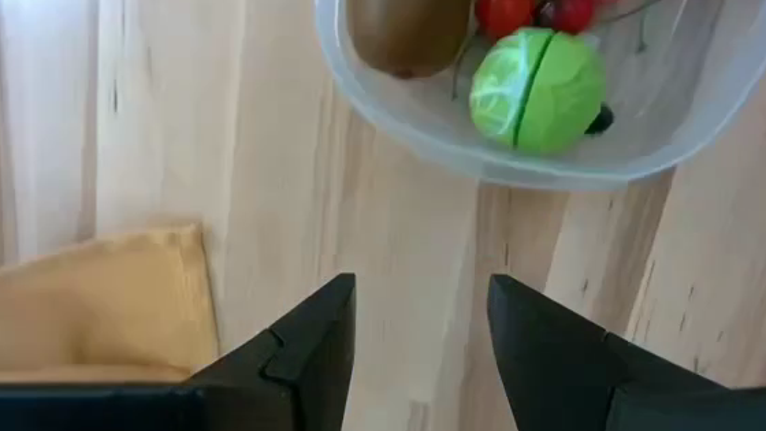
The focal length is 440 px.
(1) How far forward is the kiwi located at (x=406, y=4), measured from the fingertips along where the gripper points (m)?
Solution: 0.090
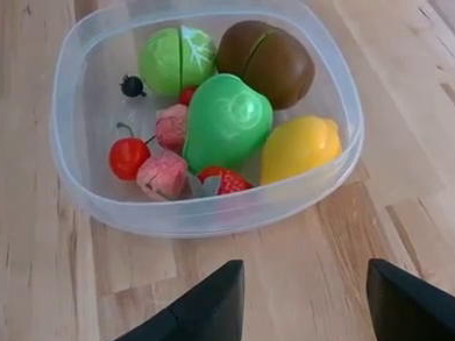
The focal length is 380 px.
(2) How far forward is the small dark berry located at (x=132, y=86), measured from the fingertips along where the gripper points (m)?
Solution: 0.182
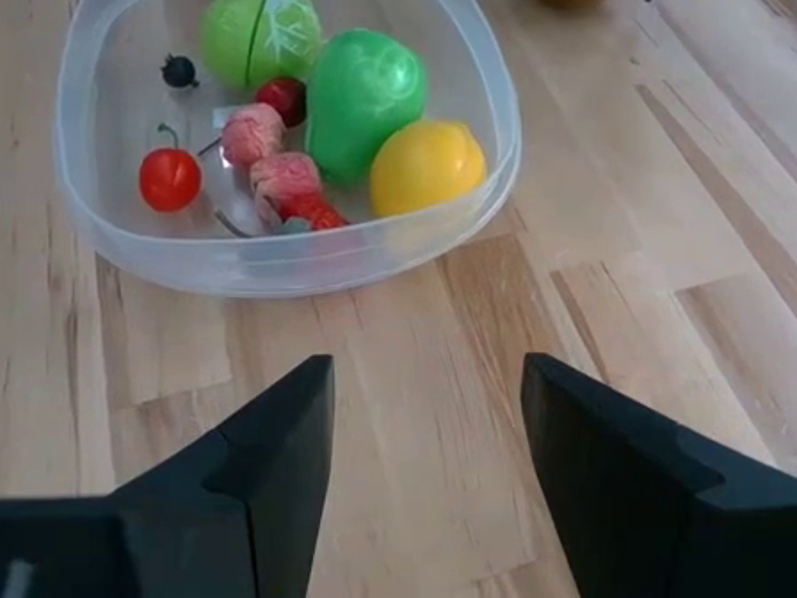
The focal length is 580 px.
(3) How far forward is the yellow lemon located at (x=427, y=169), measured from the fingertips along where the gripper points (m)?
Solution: 0.118
